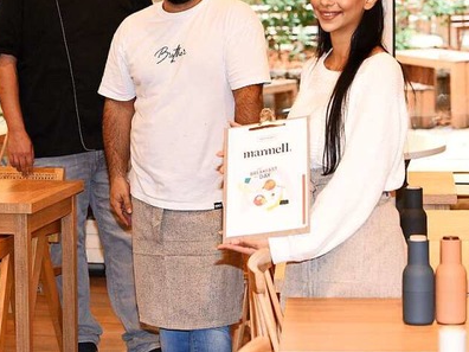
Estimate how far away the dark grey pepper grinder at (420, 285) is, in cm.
266.4
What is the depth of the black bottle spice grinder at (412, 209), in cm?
339.5
